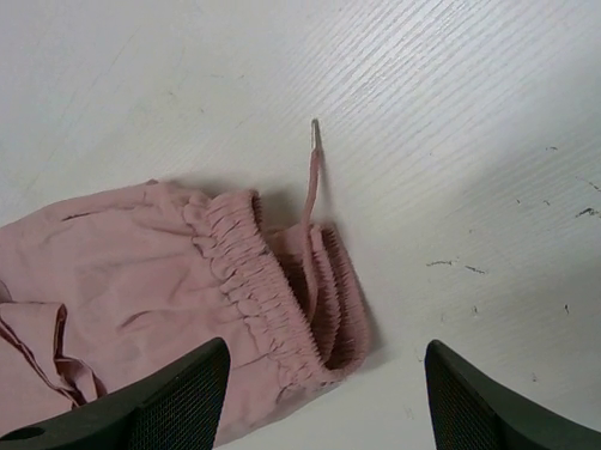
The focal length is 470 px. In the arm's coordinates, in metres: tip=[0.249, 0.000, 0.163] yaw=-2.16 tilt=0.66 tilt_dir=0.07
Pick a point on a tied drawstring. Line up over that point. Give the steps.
Tied drawstring: at (309, 268)
Going straight down, the gripper lands at: (446, 233)
Error right in the image ≈ -0.077 m
Error up in the image ≈ -0.025 m
Image right, in the arm's axes = (cos(yaw), sin(yaw)) = (cos(-2.16), sin(-2.16)) = (-0.556, -0.831)
Image up, in the arm's axes = (-sin(yaw), cos(yaw)) = (0.831, -0.556)
Move = error right × image right + error up × image up = -0.077 × (-0.556, -0.831) + (-0.025) × (0.831, -0.556) = (0.022, 0.078) m
Target = tip + move = (0.249, 0.000) + (0.022, 0.078) = (0.271, 0.078) m
Distance to move = √(0.022² + 0.078²) = 0.081 m
Lined up already (within 0.02 m)? 0.081 ≥ 0.02, so no
